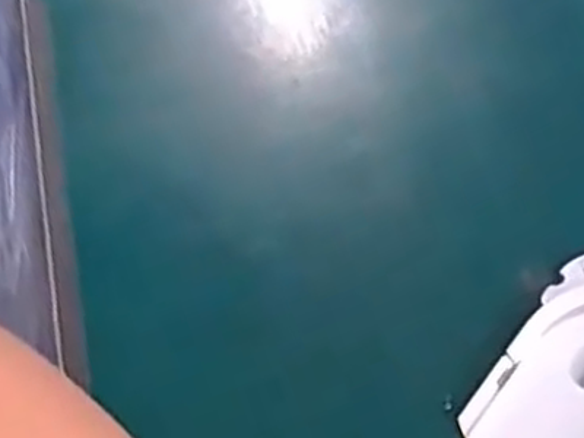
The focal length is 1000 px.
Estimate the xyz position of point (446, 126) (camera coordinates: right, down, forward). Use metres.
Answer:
(0.068, -0.041, 0.435)

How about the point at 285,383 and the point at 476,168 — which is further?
the point at 476,168

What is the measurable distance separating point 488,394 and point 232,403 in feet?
0.311

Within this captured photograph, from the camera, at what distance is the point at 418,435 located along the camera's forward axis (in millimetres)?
366

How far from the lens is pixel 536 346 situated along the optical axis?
37.1 cm

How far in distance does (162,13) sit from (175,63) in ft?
0.093

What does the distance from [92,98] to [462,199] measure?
0.554 feet

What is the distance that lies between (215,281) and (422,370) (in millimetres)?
90

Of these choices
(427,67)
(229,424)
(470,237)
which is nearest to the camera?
(229,424)

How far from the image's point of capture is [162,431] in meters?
0.369

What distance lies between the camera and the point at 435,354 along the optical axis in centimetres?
38.1

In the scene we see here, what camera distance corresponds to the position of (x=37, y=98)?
0.442 metres

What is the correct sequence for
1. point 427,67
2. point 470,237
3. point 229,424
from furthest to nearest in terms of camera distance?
1. point 427,67
2. point 470,237
3. point 229,424

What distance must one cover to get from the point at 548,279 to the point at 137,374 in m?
0.165

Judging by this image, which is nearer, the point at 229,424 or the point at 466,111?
the point at 229,424

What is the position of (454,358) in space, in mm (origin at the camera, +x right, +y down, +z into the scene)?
(62, 53, 380)

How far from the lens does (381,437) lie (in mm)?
367

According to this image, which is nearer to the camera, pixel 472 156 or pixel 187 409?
pixel 187 409

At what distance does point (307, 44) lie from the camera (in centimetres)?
45.3

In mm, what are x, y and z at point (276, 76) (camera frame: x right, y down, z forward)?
(-7, -64, 446)

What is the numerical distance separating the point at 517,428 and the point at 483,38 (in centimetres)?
18.9

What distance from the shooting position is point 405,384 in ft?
1.234

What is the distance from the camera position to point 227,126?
434 mm
